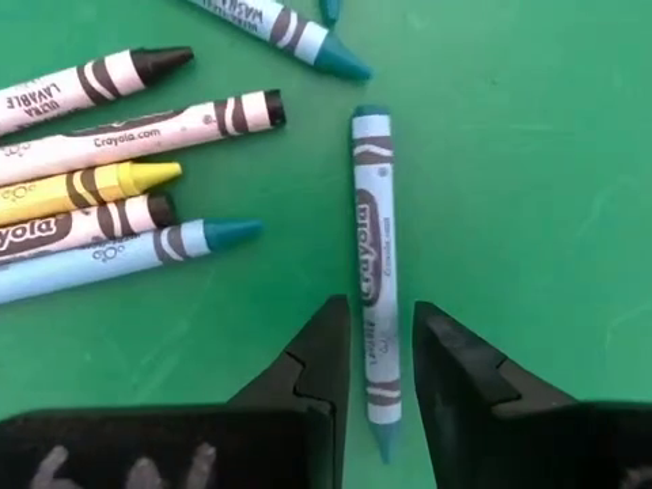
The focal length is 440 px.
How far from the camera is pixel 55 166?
99 millimetres

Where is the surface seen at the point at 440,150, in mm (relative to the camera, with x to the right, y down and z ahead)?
(29, -23, 109)

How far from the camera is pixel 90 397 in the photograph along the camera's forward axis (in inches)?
4.05

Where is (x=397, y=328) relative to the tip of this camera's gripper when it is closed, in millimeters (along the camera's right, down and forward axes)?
(4, 2, 2)

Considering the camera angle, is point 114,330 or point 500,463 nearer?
point 500,463

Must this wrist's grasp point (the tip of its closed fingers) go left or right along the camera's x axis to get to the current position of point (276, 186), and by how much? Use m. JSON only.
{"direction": "left", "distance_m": 0.026}

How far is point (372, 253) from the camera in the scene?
0.107 metres

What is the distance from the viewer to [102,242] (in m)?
0.102

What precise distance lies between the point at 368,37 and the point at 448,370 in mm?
80

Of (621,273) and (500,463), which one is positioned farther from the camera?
(621,273)

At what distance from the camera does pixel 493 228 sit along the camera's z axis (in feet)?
0.360

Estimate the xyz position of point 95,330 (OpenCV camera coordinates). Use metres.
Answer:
(-0.053, 0.020, 0.104)

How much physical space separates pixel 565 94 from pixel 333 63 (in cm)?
6.1

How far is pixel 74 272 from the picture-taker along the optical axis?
100 mm

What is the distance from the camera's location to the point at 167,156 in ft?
0.347

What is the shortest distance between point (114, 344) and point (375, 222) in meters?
0.068

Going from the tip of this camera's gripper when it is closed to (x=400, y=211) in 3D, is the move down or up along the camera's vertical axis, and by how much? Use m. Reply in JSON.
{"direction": "up", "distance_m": 0.027}

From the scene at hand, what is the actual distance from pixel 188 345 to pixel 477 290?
0.236 ft

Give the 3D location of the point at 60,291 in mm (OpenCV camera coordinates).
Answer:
(-62, 11, 104)

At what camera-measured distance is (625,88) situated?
0.372 feet

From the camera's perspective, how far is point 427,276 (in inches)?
4.29

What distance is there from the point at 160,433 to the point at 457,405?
54mm

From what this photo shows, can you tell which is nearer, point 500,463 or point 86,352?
point 500,463

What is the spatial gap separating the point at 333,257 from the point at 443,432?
0.153 feet

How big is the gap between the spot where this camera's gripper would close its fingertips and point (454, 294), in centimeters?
2.0
